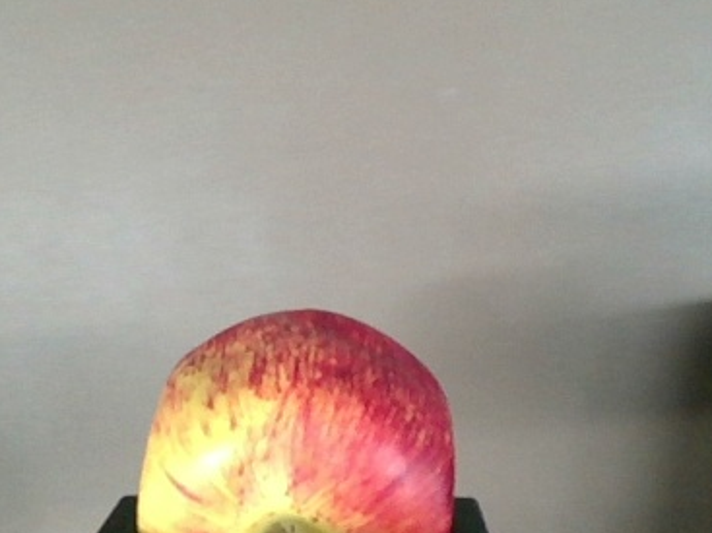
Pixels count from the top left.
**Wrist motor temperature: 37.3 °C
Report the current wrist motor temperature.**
The wrist motor temperature is 37.3 °C.

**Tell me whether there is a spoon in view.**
No, there is no spoon in view.

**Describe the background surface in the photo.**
A plain, smooth grey surface

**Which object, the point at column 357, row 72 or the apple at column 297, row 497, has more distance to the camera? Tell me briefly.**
I'd go with the point at column 357, row 72.

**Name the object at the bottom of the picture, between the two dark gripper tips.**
A red and yellow apple

